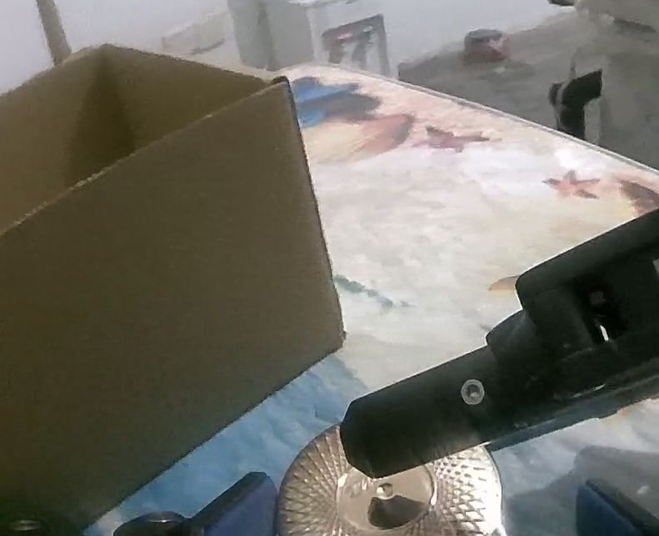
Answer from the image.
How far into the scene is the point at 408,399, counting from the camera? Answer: 5 in
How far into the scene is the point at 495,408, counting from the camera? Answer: 4 in
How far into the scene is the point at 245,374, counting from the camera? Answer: 9 in
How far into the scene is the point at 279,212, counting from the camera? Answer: 8 in
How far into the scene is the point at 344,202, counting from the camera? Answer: 14 in
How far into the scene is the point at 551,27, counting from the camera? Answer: 84 in
